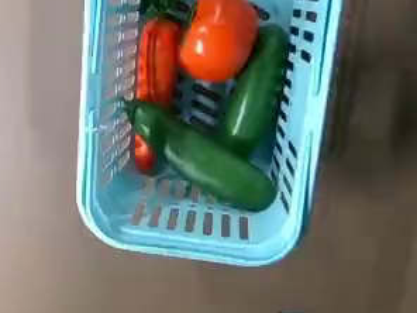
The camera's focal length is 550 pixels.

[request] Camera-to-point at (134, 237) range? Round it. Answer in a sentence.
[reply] It's roughly 48 cm from the lens.
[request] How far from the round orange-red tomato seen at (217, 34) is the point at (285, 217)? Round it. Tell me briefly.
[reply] Looks like 18 cm.
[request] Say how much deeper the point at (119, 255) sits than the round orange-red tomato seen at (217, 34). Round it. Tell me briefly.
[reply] 16 cm behind.
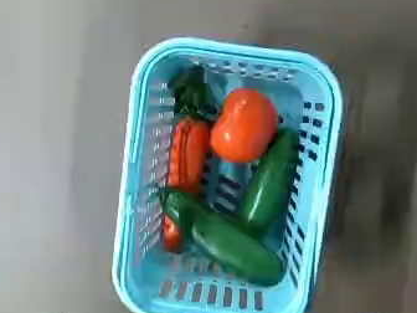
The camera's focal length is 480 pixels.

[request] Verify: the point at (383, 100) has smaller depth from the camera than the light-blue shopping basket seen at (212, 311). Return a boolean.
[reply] false
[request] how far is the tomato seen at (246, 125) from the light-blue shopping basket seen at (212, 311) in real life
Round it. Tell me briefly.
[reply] Around 20 cm, point to point.
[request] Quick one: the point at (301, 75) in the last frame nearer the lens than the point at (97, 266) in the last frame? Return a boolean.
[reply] true
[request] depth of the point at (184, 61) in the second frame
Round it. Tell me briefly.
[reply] Maybe 50 cm.
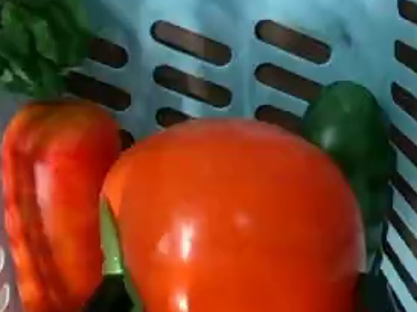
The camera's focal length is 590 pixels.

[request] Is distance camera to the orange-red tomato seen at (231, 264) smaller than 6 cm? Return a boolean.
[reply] false
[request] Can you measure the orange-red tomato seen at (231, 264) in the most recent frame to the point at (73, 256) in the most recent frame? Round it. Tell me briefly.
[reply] Roughly 11 cm in a straight line.
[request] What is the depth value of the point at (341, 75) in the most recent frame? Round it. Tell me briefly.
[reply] About 24 cm from the camera.
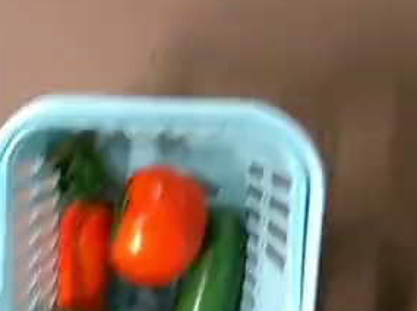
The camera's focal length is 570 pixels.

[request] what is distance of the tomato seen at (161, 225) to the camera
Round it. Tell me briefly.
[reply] Around 40 cm.
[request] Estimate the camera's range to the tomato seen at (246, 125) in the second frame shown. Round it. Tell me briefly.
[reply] Roughly 52 cm from the viewpoint.
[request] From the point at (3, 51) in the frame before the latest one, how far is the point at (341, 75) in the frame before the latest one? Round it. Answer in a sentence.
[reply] I'd say 13 cm.
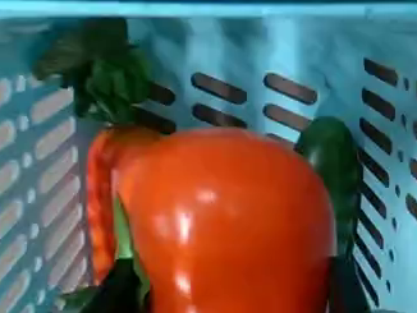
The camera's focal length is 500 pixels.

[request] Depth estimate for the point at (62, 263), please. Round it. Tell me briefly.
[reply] About 26 cm.
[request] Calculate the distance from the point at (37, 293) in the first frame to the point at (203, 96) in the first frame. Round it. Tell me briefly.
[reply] About 33 cm, straight-line.
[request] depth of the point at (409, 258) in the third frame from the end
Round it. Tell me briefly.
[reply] Estimated at 22 cm.
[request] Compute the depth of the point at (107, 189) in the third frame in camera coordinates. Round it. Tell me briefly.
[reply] 16 cm or so.
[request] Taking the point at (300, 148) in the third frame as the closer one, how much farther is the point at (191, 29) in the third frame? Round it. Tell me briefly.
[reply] Just about 8 cm.
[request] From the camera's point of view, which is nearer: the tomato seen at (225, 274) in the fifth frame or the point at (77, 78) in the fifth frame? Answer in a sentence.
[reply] That would be the tomato seen at (225, 274) in the fifth frame.
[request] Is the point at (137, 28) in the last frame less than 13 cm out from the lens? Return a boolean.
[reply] false
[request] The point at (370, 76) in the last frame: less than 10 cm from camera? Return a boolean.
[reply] false
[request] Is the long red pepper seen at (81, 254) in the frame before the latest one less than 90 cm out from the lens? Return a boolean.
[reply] true
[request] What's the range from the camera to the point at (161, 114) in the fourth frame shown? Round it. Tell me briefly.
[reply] Around 32 cm.
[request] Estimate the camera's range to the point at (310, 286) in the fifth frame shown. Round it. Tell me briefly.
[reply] Looks like 15 cm.
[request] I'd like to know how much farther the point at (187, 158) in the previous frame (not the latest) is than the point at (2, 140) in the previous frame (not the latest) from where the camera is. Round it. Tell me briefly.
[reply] 16 cm, approximately.
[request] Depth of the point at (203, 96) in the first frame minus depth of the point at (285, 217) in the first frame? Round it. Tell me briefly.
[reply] by 10 cm
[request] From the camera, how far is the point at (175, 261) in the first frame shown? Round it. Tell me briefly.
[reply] Depth: 65 cm.
